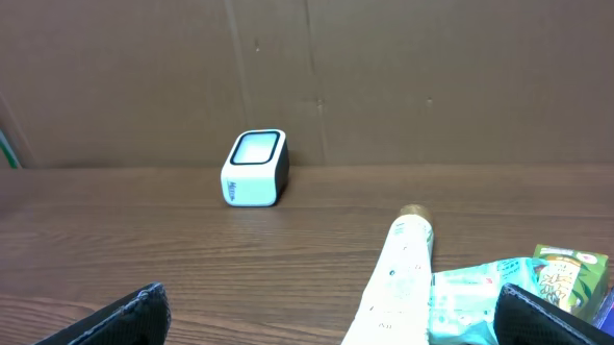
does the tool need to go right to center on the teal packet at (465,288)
Yes
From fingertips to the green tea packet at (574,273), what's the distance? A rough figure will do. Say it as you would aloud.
Twenty-six centimetres
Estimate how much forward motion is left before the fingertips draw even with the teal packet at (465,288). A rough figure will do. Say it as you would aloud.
Sixteen centimetres
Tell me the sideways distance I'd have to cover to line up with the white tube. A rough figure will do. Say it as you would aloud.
Right by four centimetres
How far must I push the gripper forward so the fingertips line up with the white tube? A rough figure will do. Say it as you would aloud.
Eleven centimetres
